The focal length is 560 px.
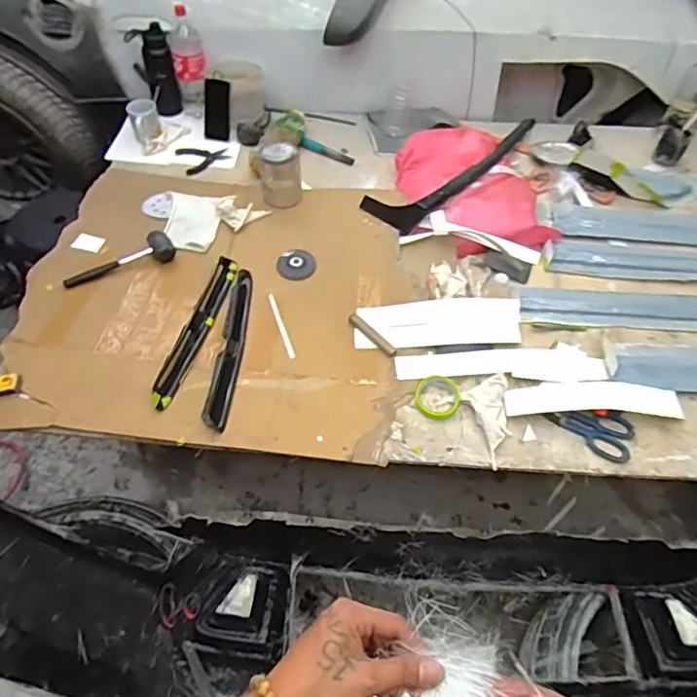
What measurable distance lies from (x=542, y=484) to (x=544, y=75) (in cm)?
131.7

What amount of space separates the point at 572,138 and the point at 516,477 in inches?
39.34

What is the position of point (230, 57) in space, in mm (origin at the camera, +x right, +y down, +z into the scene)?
(-345, -847, 1624)

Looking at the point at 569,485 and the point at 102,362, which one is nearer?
the point at 102,362

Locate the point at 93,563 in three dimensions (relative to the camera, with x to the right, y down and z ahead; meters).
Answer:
(-0.460, 0.388, 1.006)

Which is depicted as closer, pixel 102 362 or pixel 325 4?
pixel 102 362

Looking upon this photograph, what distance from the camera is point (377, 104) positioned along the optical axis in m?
1.733

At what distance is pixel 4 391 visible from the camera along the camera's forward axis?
1.062m

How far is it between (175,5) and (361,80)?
552mm

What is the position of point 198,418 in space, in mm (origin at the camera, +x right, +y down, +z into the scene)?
(-286, 132, 1059)

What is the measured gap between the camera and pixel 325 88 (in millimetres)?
1691

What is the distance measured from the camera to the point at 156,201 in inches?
56.87

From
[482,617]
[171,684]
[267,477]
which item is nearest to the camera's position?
[171,684]

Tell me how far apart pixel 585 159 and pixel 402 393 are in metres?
0.885

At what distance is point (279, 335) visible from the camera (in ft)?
3.945

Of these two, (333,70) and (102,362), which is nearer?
(102,362)

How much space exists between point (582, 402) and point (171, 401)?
811mm

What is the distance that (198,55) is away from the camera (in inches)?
63.17

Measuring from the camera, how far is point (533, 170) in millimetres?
1578

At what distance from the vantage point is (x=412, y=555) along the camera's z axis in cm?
119.9

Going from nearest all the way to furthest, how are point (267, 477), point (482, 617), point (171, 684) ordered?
point (171, 684) → point (482, 617) → point (267, 477)

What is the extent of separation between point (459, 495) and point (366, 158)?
994 millimetres

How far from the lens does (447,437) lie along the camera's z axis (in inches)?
42.36
